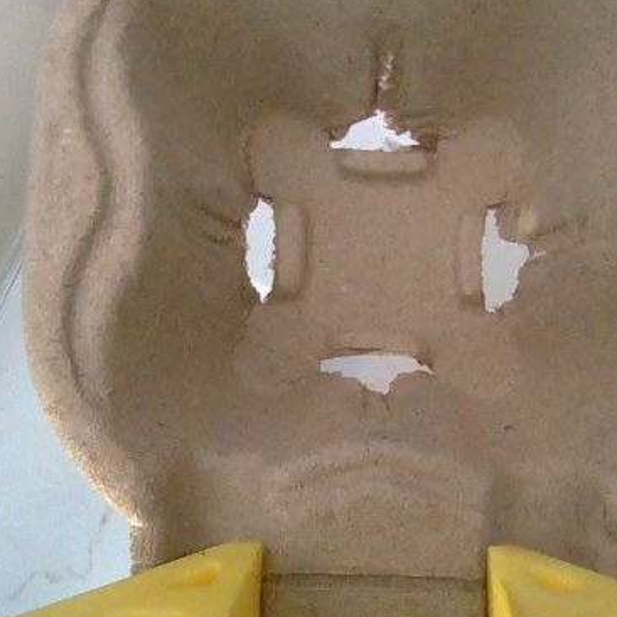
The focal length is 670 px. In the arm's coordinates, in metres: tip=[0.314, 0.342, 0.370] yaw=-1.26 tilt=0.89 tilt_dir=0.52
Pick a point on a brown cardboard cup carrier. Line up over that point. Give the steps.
Brown cardboard cup carrier: pixel (560, 75)
Where the gripper would land: (377, 577)
Offset right in the picture ~ 0.033 m
Offset up in the picture ~ 0.069 m
Picture right, in the arm's axes = (cos(yaw), sin(yaw)) = (cos(-1.26), sin(-1.26)) = (0.306, -0.952)
Picture up, in the arm's axes = (-sin(yaw), cos(yaw)) = (0.952, 0.306)
Move = offset right * picture right + offset up * picture up = 0.033 * (0.306, -0.952) + 0.069 * (0.952, 0.306) = (0.076, -0.010) m
Target = tip + move = (0.314, 0.342) + (0.076, -0.010) = (0.390, 0.332) m
Distance to move = sqrt(0.076**2 + (-0.010)**2) = 0.077 m
Lined up to begin with (within 0.02 m)? 0.077 >= 0.02, so no
